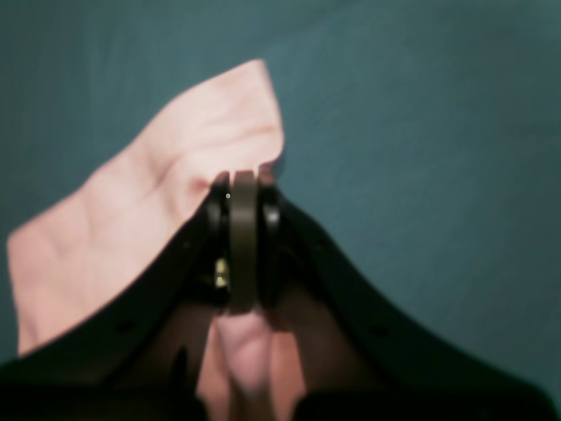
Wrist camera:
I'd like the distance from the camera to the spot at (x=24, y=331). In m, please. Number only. 0.17
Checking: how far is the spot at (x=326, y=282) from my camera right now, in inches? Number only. 3
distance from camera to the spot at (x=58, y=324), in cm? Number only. 16
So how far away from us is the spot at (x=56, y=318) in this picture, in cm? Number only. 16
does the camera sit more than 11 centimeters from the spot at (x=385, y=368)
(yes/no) no
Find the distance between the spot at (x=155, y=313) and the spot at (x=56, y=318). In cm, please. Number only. 15
